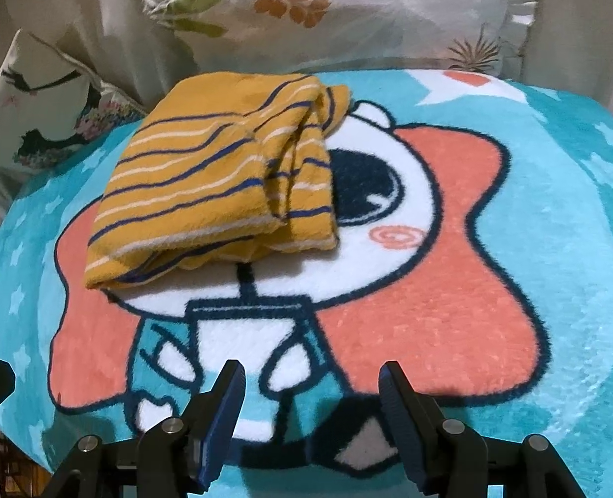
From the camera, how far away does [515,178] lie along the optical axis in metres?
0.212

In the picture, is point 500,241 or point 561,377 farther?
point 500,241

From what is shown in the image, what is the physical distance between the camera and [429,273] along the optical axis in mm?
190

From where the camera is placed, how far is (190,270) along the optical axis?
23.0 centimetres

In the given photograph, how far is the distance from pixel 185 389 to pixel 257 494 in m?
0.087

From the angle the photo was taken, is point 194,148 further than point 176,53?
No

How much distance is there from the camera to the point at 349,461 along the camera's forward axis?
0.460 feet

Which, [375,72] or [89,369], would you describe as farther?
[375,72]

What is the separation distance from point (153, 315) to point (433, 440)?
220 mm

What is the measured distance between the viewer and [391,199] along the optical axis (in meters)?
0.226

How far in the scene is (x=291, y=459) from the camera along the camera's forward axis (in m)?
0.146

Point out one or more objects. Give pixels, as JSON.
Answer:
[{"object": "blanket", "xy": [612, 244]}]

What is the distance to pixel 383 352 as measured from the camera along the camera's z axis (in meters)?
0.170

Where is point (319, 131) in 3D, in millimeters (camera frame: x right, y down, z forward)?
(9, -92, 224)

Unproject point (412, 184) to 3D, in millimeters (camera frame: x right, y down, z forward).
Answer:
(84, -53, 230)

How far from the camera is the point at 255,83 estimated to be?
261 mm

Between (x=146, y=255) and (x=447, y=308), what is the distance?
201 mm

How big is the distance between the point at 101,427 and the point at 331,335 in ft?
0.674
